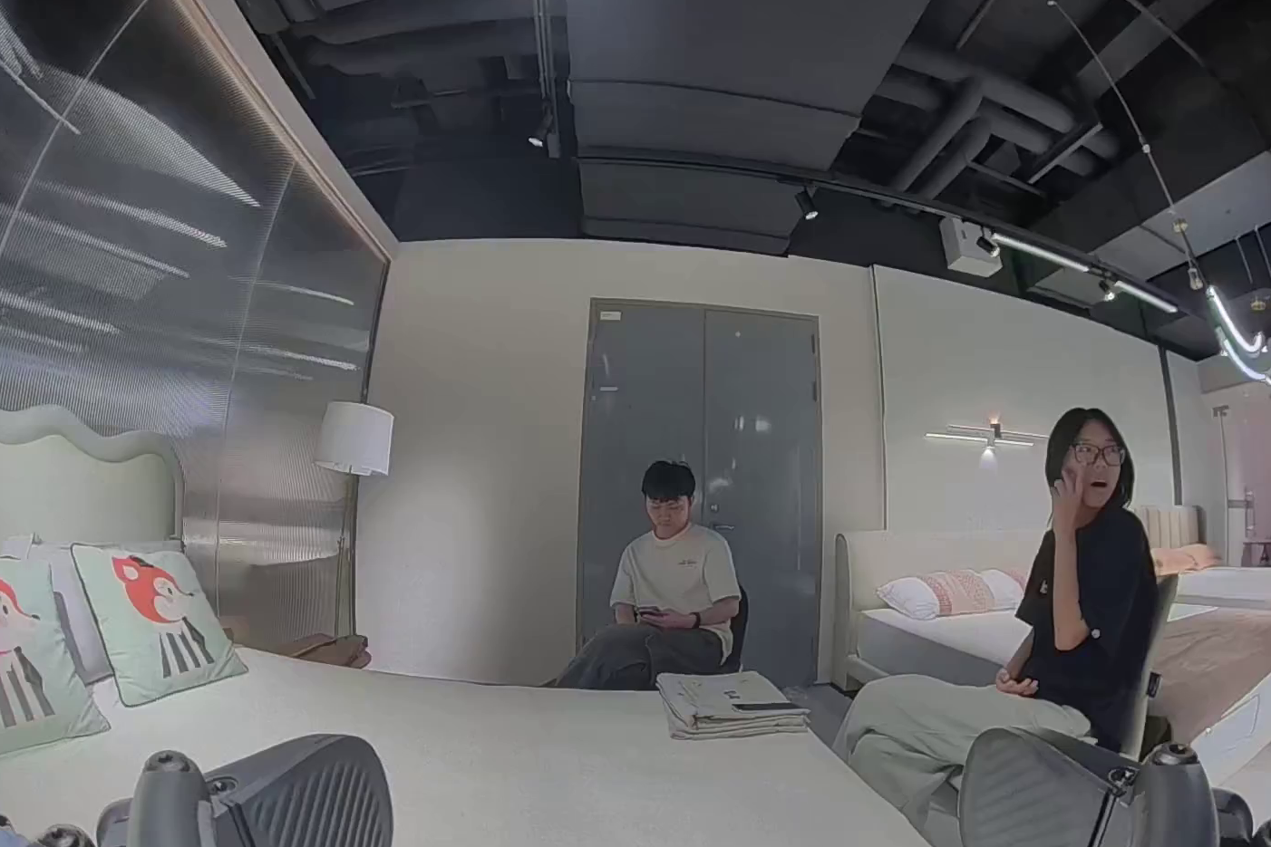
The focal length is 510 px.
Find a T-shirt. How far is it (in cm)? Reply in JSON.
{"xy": [687, 572], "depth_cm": 187.6}
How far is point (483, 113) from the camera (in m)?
2.800
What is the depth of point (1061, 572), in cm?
94.5
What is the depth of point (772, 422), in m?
3.064
